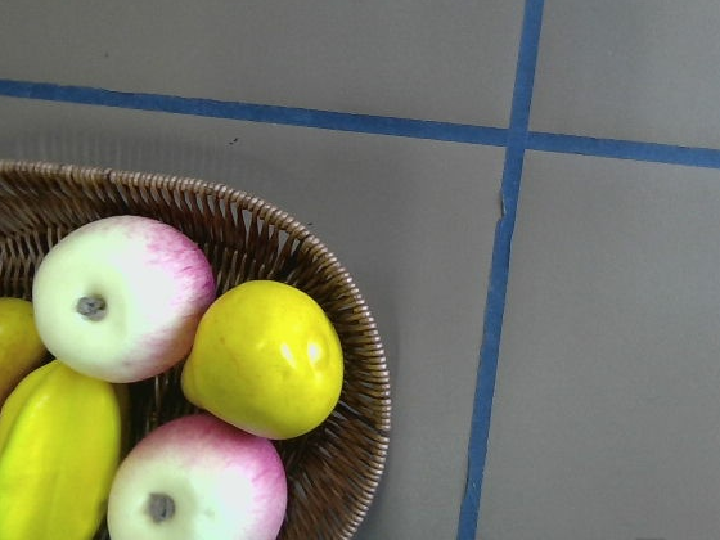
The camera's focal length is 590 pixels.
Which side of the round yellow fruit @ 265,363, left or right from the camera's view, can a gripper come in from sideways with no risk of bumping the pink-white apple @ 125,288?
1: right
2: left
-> 1
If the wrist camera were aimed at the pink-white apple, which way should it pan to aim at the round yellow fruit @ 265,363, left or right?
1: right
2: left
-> 1
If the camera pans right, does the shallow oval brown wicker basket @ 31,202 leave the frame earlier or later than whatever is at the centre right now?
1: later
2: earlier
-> 2
